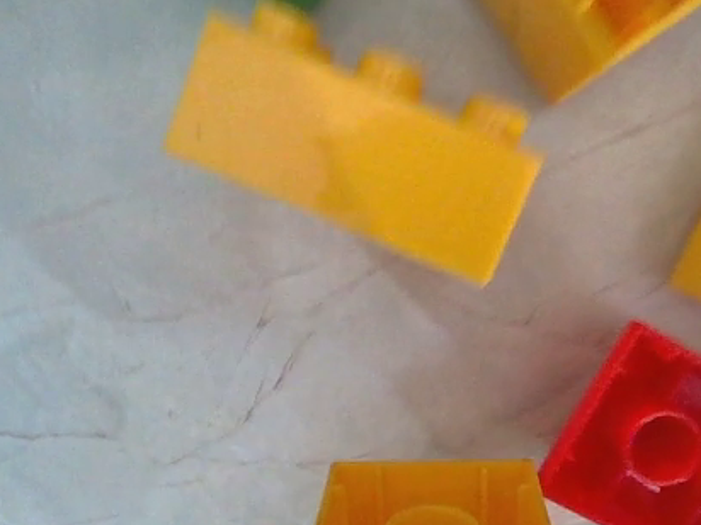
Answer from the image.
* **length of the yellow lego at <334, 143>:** 5 cm
